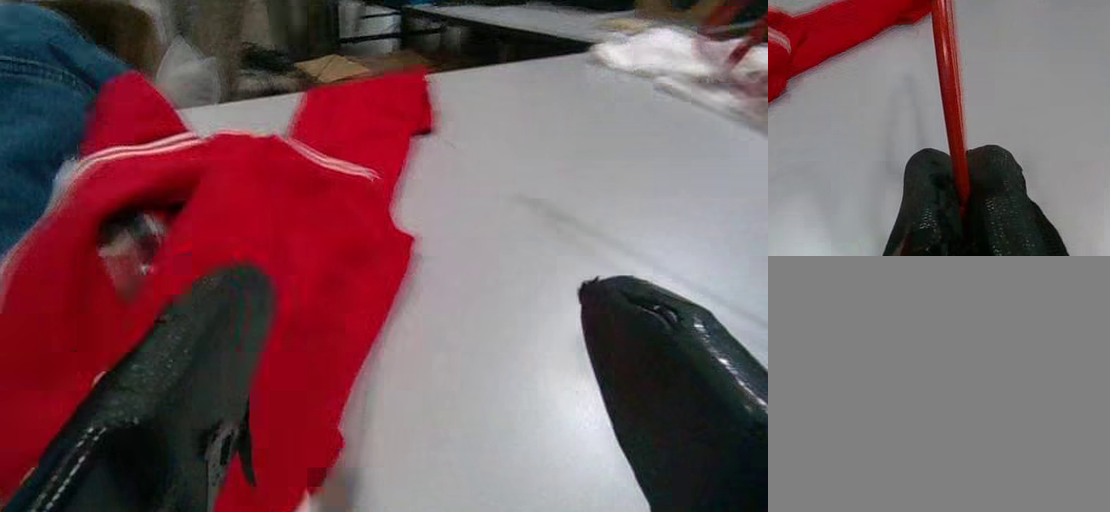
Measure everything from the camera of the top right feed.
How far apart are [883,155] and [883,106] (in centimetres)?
7.2

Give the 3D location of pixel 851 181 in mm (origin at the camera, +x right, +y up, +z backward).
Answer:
(-59, -36, -232)

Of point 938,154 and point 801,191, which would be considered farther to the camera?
point 801,191

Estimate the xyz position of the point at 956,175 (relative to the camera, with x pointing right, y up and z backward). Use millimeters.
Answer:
(4, -11, -77)

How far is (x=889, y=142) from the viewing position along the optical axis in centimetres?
27.3

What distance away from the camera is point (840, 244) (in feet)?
0.620

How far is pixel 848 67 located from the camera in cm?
38.1

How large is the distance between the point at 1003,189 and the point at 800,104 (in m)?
0.276

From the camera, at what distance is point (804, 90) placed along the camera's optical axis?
32.7 centimetres

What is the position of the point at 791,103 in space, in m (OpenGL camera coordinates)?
(-0.131, 0.022, -0.306)

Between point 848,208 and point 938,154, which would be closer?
point 938,154

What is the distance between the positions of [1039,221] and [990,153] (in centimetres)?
2.2

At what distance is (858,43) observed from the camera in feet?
1.497

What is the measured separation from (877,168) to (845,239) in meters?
0.065

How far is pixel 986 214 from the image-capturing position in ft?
0.212

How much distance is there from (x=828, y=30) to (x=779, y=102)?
0.168m

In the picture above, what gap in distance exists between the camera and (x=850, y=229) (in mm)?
199

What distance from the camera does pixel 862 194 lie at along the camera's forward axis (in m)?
0.223

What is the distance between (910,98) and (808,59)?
142mm

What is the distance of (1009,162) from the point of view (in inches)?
3.17
